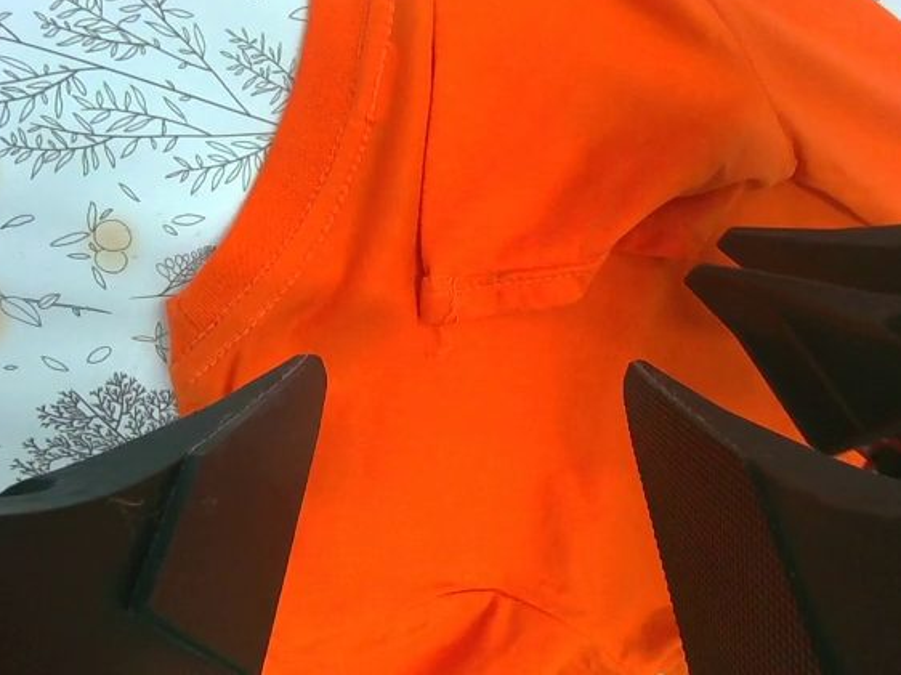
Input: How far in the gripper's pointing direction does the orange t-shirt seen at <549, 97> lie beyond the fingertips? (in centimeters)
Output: 11.9
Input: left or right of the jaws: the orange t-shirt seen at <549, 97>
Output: right
